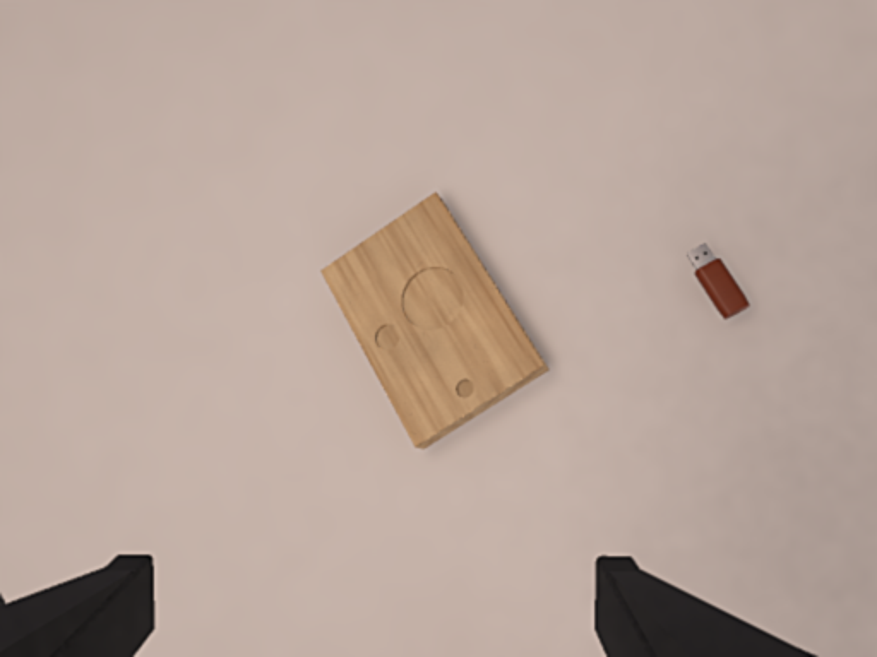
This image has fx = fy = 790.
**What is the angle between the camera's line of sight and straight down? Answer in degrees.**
22°

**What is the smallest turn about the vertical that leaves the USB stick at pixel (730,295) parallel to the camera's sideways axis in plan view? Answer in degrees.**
64°

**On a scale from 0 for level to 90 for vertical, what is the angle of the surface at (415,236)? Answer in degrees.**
0°

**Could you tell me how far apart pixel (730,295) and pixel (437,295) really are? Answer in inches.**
7 inches

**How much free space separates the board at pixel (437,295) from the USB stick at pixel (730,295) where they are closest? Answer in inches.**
4 inches

